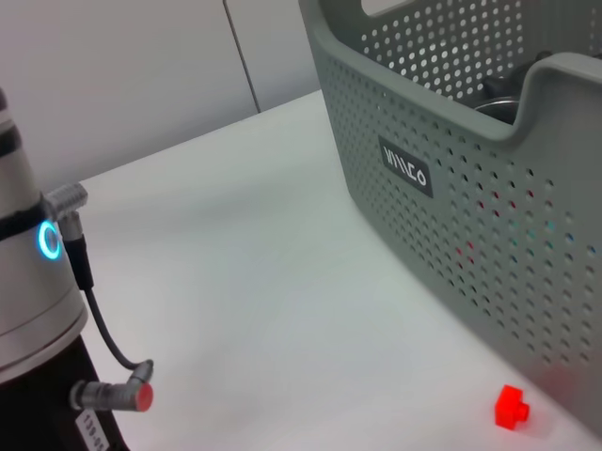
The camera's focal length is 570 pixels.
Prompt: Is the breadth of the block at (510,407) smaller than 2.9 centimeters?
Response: Yes

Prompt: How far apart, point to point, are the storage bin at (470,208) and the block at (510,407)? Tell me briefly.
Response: roughly 10.3 centimeters

